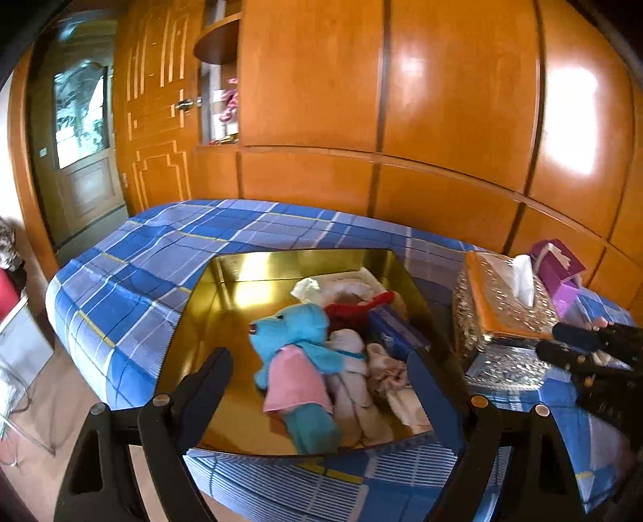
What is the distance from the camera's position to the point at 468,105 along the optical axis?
36.5cm

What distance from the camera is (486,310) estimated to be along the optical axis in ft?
0.658

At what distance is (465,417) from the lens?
5.9cm

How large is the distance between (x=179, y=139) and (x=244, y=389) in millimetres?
1417

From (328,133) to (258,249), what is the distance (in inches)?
13.20

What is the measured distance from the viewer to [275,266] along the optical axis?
0.372 metres

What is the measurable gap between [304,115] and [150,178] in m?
1.378

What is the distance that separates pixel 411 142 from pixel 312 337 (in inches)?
19.40

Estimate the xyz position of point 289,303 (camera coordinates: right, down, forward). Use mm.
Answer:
(-41, 36, 343)

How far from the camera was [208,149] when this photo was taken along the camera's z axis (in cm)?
65.3

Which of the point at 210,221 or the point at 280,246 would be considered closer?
the point at 280,246

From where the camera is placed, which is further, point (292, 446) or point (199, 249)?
point (199, 249)

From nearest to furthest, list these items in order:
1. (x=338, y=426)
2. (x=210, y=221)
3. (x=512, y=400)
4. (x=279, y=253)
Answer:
(x=338, y=426)
(x=512, y=400)
(x=279, y=253)
(x=210, y=221)

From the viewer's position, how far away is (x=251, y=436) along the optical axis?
191mm

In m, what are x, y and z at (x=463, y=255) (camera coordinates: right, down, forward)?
(0.318, -0.049, 0.470)

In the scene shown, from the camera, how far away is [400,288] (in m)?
0.339

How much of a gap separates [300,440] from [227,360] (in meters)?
0.116

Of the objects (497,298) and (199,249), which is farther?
(199,249)

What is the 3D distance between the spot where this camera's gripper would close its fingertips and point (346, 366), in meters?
0.095

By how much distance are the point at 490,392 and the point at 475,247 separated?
16.01 inches

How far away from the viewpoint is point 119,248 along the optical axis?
0.470 m

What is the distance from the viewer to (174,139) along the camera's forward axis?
3.516 feet

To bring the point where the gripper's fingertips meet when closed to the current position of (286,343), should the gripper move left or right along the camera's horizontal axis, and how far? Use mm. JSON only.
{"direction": "left", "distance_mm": 28}

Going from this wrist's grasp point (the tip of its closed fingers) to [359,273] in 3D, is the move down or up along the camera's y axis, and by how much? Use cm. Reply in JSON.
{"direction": "up", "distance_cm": 4.2}

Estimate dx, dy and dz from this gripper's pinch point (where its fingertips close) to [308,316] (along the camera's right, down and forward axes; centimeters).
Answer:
(-1.0, 0.1, 9.6)

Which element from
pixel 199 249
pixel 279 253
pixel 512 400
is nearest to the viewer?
pixel 512 400

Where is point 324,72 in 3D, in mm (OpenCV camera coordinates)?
(13, -486, 430)
